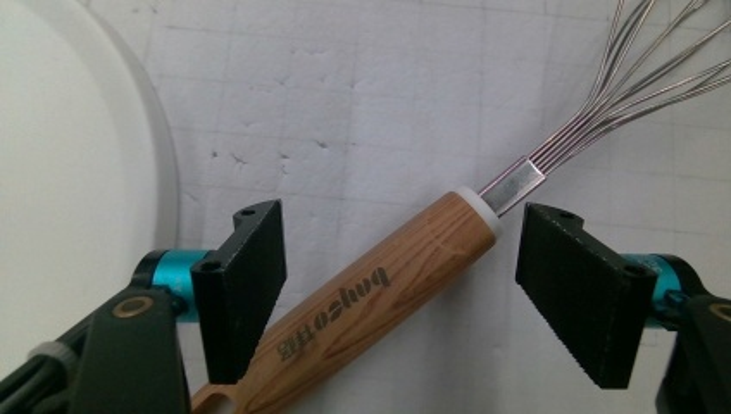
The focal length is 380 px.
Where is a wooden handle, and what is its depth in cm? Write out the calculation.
Location: (343, 318)
Edges: (319, 289), (365, 349)
Size in pixels = √((365 - 319)² + (349 - 289)²) = 76 px
Real size ≈ 2.3 cm
Depth = focal length × real size / size in pixels = 380 × 2.3 / 76 = 11.5 cm
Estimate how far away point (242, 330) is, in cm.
7.1
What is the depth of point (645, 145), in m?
0.137
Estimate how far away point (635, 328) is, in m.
0.066
